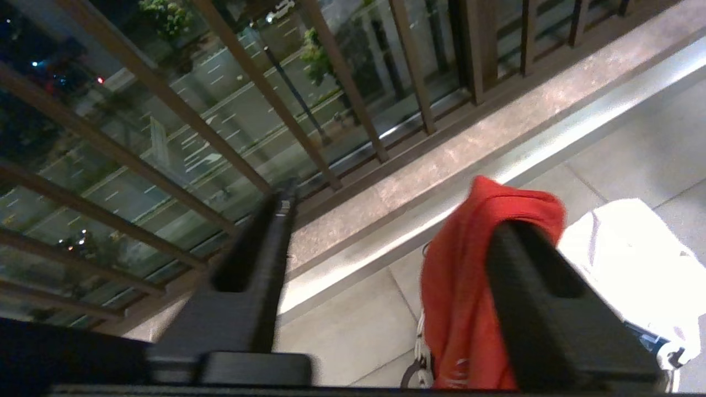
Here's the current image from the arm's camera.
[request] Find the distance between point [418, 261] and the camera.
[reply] 105.2 centimeters
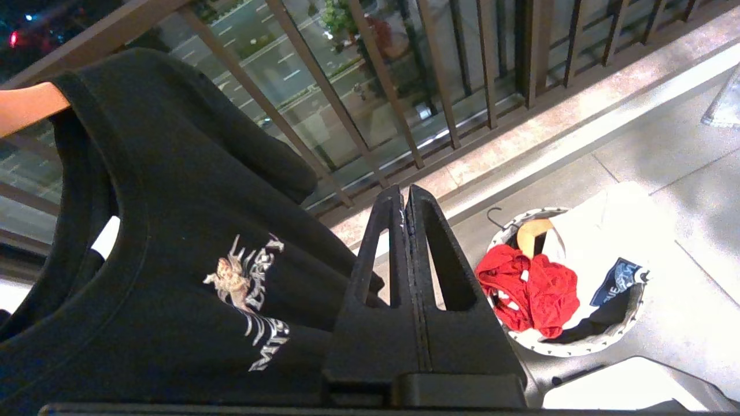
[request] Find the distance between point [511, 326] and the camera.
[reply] 91.6 centimeters
